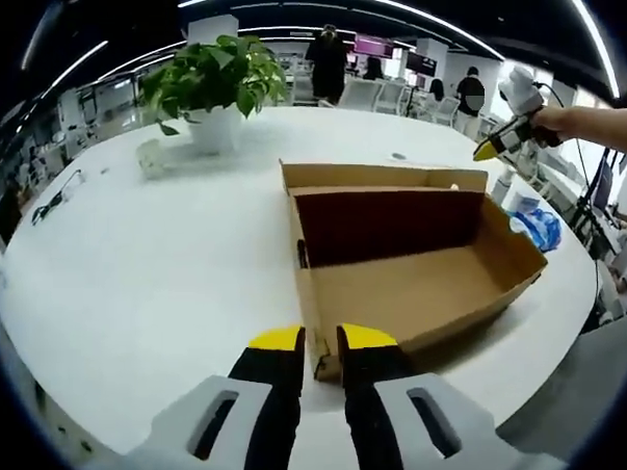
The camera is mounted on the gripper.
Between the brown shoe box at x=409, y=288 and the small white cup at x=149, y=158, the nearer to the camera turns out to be the brown shoe box.
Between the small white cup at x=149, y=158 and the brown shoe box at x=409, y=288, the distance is 21.8 inches.
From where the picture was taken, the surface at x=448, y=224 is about 10.9 inches away.
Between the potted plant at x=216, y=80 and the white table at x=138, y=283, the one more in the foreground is the white table.
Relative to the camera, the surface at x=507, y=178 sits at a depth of 11.8 inches.
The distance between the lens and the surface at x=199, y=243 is 10.8 inches.
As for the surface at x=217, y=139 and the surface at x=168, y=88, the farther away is the surface at x=217, y=139.
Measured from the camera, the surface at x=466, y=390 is 5.6 inches away.
